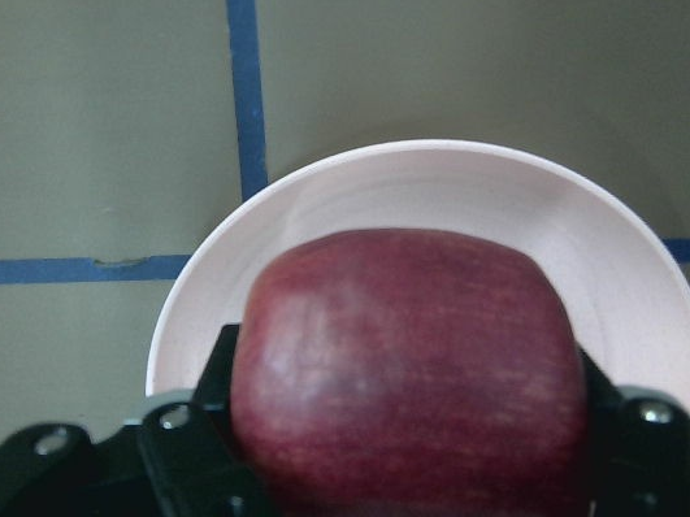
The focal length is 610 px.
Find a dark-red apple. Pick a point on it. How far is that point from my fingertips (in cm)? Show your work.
Where the fingertips would meet: at (392, 350), depth ≈ 15.9 cm
Dark-red apple: at (408, 379), depth ≈ 11.0 cm
Ahead = object depth − fingertip depth = 11.0 − 15.9 = -4.9 cm
Right of the fingertips ≈ -0.1 cm
Down from the fingertips ≈ -0.7 cm
Straight-line distance = √(ahead² + right² + down²) = √((-4.9)² + (-0.1)² + (-0.7)²) = 5.0 cm
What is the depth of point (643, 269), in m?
0.206
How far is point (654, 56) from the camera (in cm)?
20.9
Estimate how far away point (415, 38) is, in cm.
20.9
